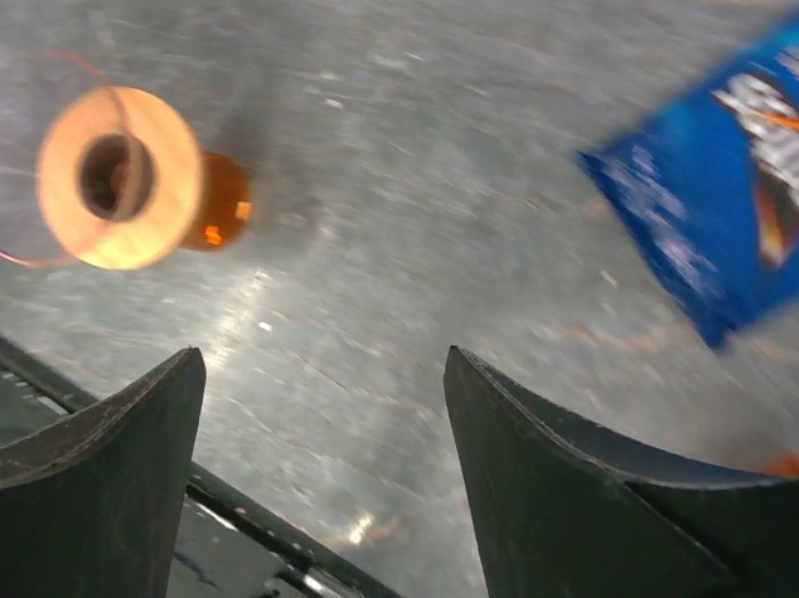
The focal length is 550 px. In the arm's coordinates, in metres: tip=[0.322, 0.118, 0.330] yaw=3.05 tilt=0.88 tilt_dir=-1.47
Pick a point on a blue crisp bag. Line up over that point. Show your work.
Blue crisp bag: pixel (731, 183)
Where the gripper would land: (416, 307)
Offset right in the picture ≈ 0.219 m
Offset up in the picture ≈ 0.087 m
Picture right, in the arm's axes = (cos(yaw), sin(yaw)) = (cos(3.05), sin(3.05)) = (-0.996, 0.091)
Picture up, in the arm's axes = (-sin(yaw), cos(yaw)) = (-0.091, -0.996)
Move = offset right × picture right + offset up × picture up = 0.219 × (-0.996, 0.091) + 0.087 × (-0.091, -0.996) = (-0.226, -0.067) m
New position = tip + move = (0.322, 0.118) + (-0.226, -0.067) = (0.096, 0.051) m
Distance to move = √((-0.226)² + (-0.067)²) = 0.236 m
Lined up to begin with (within 0.02 m)? 0.236 ≥ 0.02, so no
